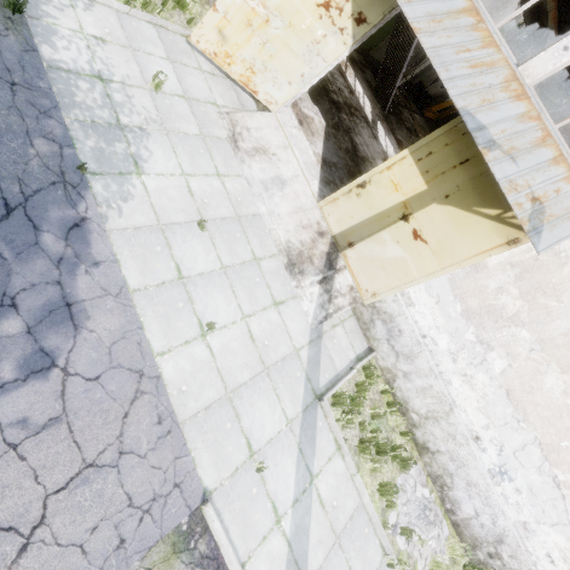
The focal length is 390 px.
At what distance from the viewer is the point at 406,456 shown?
30.2 feet

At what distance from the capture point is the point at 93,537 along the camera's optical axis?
4.41 meters

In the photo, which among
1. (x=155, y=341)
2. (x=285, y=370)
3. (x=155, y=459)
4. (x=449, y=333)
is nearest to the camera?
(x=155, y=459)

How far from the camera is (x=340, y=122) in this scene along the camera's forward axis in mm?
13578

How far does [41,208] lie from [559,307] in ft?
29.5

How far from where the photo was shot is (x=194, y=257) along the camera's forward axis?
679 centimetres

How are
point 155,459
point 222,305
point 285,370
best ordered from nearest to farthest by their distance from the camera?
point 155,459
point 222,305
point 285,370

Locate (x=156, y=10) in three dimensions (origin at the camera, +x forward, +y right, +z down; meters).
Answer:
(8.54, -3.08, -6.60)

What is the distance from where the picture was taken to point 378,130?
16.7m

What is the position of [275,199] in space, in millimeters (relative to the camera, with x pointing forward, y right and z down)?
(9130, -241, -2102)

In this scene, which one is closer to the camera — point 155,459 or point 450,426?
point 155,459

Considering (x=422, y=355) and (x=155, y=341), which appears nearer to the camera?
(x=155, y=341)

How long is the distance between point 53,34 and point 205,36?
3318mm

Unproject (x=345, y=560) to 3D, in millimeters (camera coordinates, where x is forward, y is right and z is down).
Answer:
(7012, 989, 4532)

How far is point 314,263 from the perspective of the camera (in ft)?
30.4

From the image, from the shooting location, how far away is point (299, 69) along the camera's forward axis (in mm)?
8992

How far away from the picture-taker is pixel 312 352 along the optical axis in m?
8.33

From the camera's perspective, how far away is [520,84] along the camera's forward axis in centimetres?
693

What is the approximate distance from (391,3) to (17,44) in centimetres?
718

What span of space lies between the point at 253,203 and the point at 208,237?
186 centimetres

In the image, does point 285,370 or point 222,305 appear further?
point 285,370

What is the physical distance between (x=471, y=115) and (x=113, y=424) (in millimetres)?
7093

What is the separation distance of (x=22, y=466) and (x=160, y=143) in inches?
217
